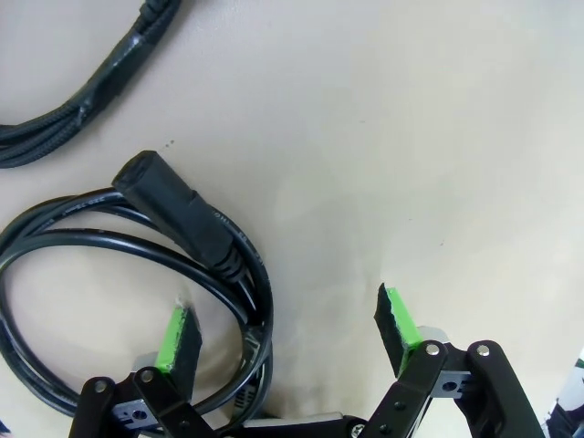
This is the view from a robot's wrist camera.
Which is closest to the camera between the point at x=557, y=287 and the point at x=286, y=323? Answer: point at x=286, y=323
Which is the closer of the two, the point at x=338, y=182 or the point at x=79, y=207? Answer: point at x=79, y=207
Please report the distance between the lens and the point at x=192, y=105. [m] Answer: 0.116
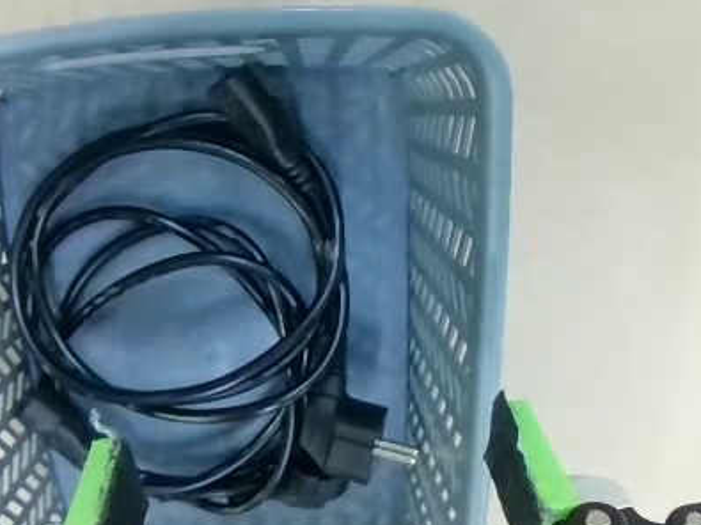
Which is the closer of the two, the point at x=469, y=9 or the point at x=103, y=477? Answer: point at x=103, y=477
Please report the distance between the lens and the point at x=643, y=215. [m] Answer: 0.315
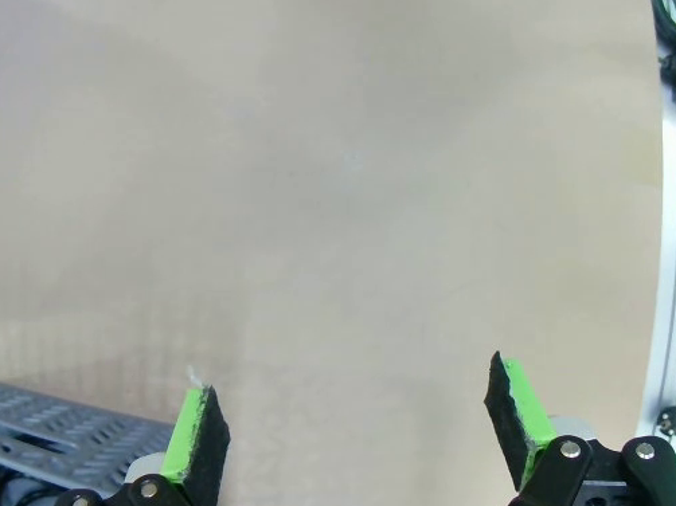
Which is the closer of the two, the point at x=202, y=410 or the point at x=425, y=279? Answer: point at x=202, y=410
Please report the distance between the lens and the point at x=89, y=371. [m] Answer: 0.306
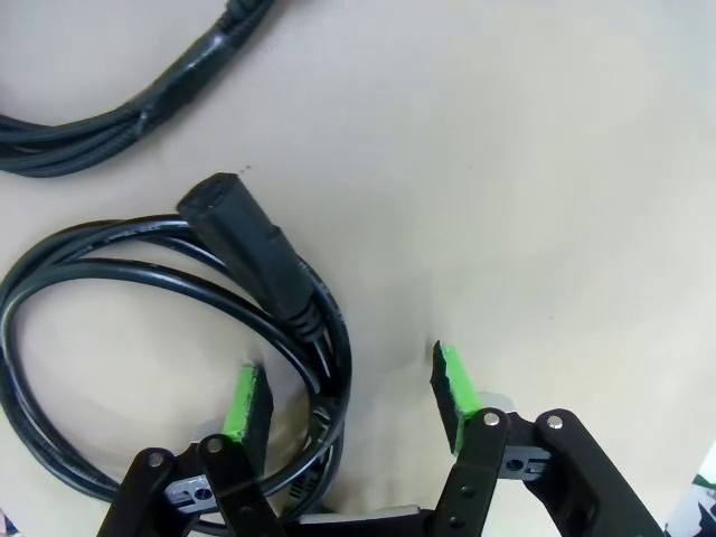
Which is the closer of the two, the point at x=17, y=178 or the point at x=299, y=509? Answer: point at x=17, y=178
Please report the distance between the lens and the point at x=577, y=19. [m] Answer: 0.121
